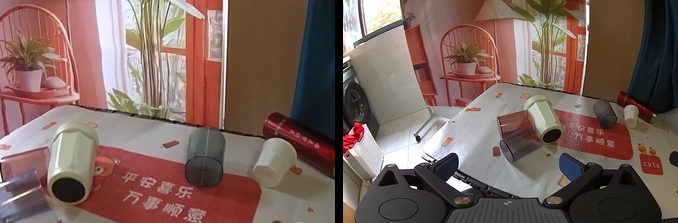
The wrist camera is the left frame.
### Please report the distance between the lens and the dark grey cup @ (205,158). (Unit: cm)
47.1 centimetres

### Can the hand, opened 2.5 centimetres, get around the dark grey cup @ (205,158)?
no

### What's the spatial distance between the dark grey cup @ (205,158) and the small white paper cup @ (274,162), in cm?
11.2 centimetres

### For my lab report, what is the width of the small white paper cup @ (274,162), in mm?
57 millimetres

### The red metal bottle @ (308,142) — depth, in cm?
52.1 centimetres

